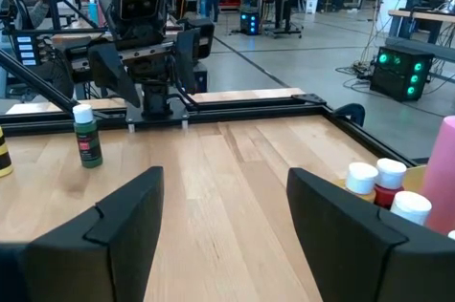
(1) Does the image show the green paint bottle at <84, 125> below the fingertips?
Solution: No.
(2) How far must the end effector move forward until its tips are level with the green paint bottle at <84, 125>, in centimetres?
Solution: 34.8 centimetres.
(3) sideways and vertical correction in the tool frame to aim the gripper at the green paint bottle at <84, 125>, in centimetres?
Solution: 18.6 centimetres to the left, 10.8 centimetres down.
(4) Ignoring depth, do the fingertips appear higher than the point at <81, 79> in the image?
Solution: No.
